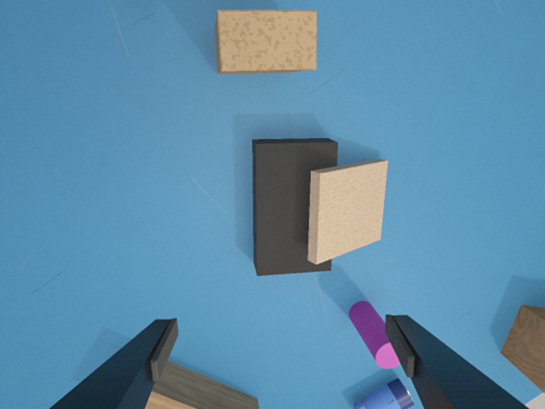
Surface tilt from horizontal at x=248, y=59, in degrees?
0°.
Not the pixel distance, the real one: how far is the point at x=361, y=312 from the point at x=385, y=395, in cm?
9.4 centimetres.
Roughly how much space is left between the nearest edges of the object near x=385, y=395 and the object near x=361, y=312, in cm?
6.8 centimetres.
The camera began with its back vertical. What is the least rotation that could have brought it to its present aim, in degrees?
70°.
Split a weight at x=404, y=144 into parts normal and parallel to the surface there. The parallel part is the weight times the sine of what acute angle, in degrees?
0°.
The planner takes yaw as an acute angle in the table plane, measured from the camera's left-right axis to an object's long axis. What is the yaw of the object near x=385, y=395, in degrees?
28°.
